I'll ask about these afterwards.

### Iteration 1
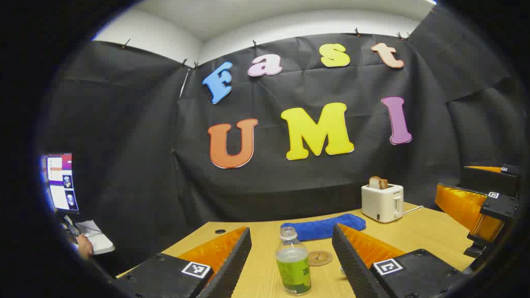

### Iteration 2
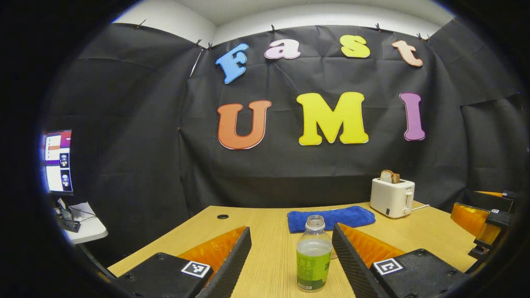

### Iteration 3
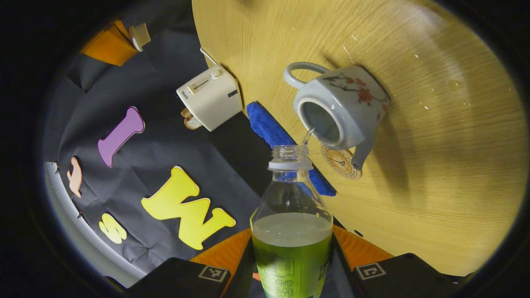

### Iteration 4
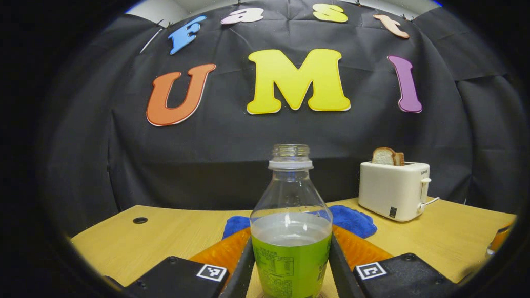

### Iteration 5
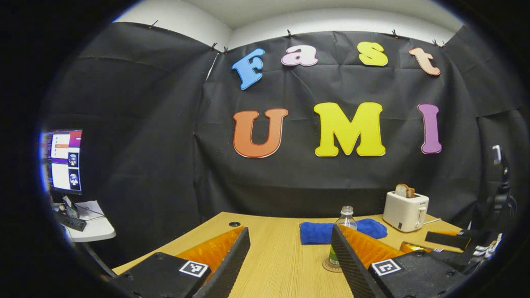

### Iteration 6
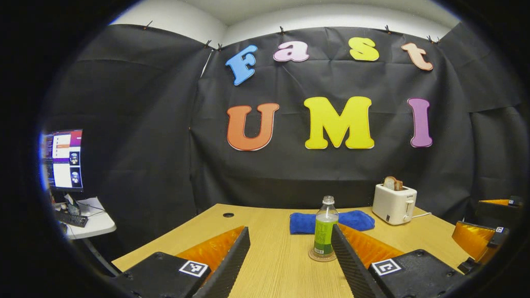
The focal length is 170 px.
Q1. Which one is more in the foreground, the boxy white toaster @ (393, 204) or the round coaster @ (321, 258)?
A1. the round coaster

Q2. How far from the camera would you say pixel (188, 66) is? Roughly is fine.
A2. 909 mm

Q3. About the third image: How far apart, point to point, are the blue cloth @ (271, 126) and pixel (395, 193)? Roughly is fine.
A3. 335 mm

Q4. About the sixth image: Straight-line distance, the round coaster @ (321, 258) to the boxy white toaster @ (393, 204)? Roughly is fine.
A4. 366 mm

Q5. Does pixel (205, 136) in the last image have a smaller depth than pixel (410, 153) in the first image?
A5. no

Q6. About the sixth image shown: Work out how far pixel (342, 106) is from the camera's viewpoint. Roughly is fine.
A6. 681 mm

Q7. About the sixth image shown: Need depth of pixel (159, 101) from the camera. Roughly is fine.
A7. 764 mm

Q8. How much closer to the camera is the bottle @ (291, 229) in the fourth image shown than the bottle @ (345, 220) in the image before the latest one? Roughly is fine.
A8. 217 mm

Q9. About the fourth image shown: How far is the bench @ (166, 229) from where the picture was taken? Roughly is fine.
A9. 311 mm

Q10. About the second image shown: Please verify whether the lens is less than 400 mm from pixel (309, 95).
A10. no

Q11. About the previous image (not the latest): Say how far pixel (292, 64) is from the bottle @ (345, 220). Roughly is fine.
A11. 894 mm

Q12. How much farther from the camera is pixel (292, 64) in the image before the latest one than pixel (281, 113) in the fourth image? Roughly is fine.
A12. 351 mm

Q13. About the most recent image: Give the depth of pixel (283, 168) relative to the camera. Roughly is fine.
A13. 760 mm

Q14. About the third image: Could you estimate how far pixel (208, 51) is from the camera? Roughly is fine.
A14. 438 mm

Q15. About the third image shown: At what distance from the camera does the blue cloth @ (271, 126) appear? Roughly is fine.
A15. 429 mm

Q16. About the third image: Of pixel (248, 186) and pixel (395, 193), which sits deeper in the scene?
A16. pixel (248, 186)

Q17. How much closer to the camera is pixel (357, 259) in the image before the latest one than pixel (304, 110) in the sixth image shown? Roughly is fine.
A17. 690 mm

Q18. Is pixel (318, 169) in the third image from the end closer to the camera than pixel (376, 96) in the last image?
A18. yes

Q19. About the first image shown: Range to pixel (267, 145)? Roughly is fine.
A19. 789 mm

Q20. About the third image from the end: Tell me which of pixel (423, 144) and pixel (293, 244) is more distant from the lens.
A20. pixel (423, 144)

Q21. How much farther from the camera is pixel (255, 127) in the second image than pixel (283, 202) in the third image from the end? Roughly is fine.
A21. 695 mm

